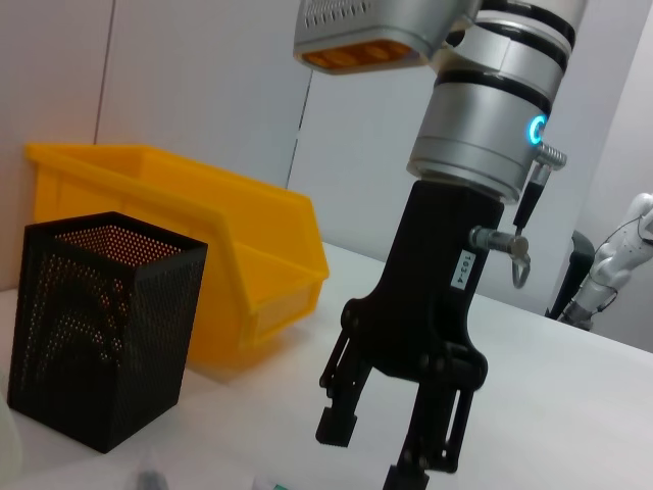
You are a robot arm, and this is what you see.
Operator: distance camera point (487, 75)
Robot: 28.2 centimetres
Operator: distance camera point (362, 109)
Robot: 88.4 centimetres
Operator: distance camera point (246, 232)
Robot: 56.6 centimetres
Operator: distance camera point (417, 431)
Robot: 28.5 centimetres
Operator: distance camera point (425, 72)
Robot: 84.8 centimetres
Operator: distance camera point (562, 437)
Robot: 49.2 centimetres
